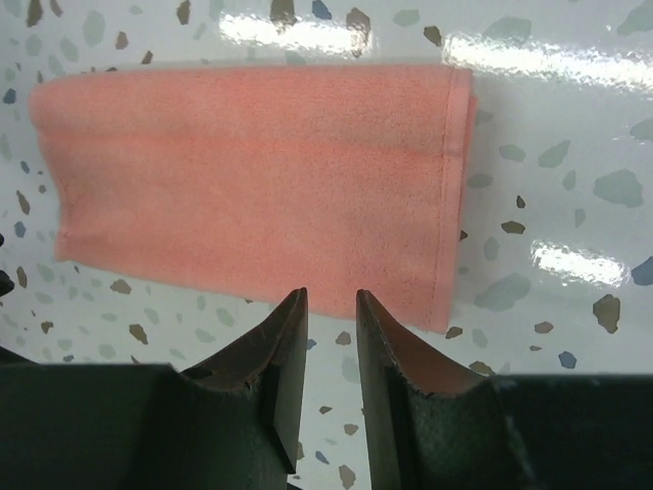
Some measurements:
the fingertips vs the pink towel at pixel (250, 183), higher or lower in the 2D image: lower
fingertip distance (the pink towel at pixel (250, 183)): 9.1 cm
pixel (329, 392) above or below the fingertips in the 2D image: below
